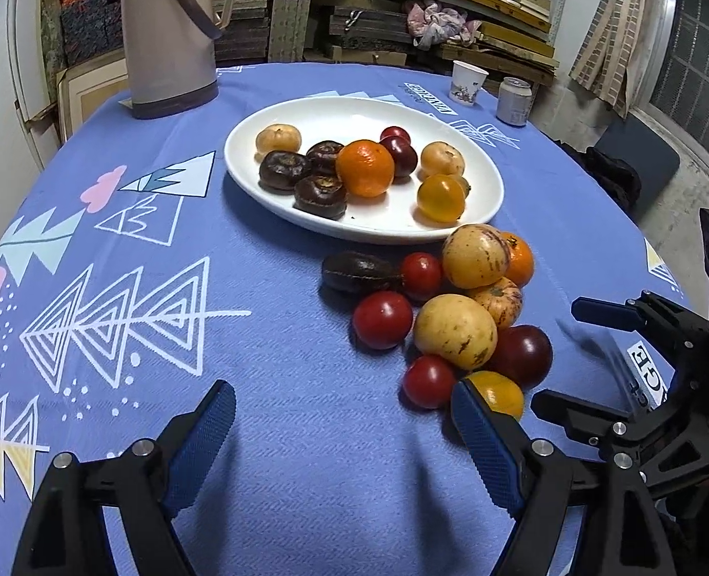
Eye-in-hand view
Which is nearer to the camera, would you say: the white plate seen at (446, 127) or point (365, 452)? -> Point (365, 452), by the look of it.
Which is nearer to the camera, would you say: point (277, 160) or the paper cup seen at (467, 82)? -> Point (277, 160), by the look of it.
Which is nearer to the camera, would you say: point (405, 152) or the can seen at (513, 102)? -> Point (405, 152), by the look of it.
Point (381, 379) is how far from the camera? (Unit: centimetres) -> About 16.6 centimetres.
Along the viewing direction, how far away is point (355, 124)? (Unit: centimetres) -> I'd say 34.0 centimetres.
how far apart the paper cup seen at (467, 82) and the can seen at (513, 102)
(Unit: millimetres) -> It's about 97 millimetres.
